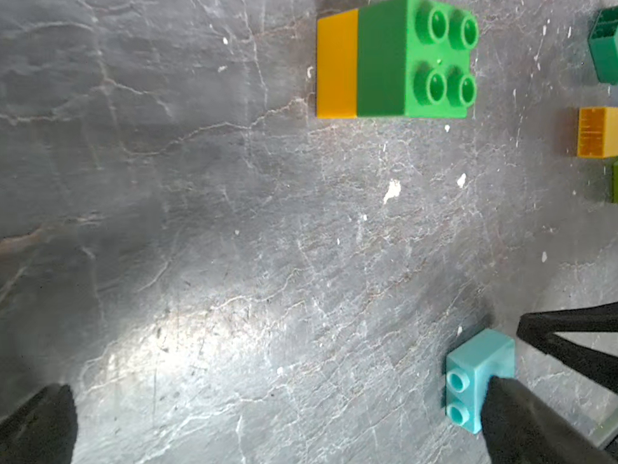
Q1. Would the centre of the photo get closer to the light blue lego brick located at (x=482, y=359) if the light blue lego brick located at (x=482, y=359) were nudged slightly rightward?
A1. no

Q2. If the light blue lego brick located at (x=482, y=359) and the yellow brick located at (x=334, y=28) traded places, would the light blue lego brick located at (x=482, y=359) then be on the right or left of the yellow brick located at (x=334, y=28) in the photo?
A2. left

